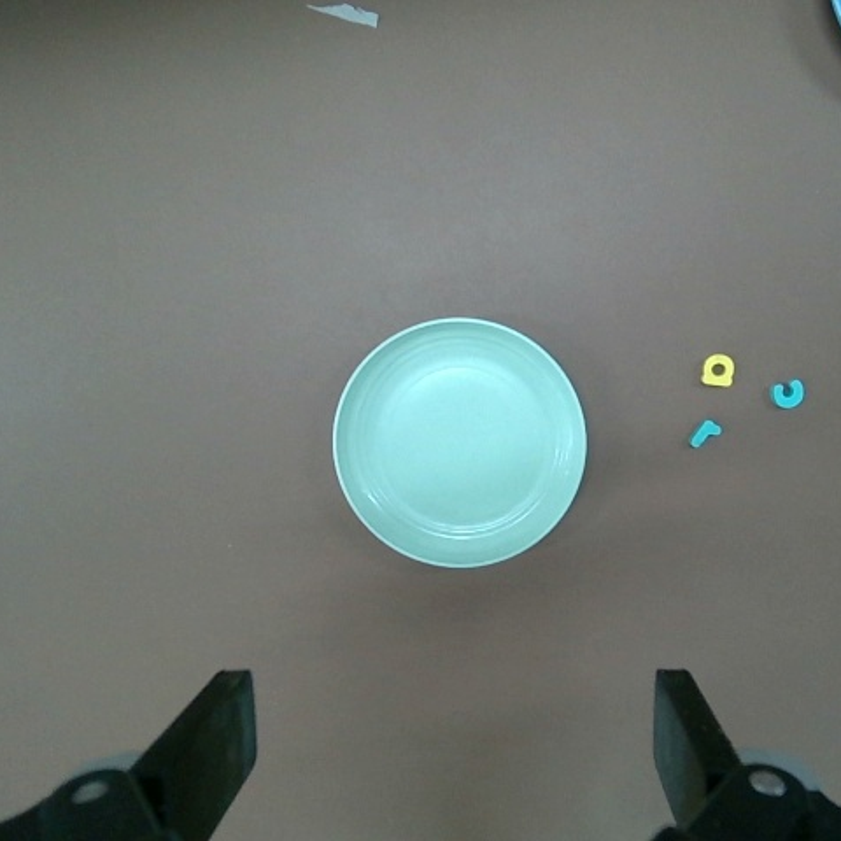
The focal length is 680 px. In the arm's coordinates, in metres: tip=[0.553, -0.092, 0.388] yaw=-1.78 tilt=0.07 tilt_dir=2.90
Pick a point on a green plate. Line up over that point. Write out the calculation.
Green plate: pixel (459, 442)
Where the gripper would land: (488, 429)
Gap right in the image ≈ -0.023 m
Gap up in the image ≈ -0.010 m
Image right, in the arm's axes = (cos(yaw), sin(yaw)) = (cos(-1.78), sin(-1.78)) = (-0.208, -0.978)
Image up, in the arm's axes = (-sin(yaw), cos(yaw)) = (0.978, -0.208)
Move = gap right · image right + gap up · image up = -0.023 · (-0.208, -0.978) + (-0.010) · (0.978, -0.208) = (-0.005, 0.025) m
New position = tip + move = (0.553, -0.092) + (-0.005, 0.025) = (0.548, -0.067) m
Length of the move = √((-0.005)² + 0.025²) = 0.025 m
Lined up before the move (within 0.02 m)? 0.025 ≥ 0.02, so no
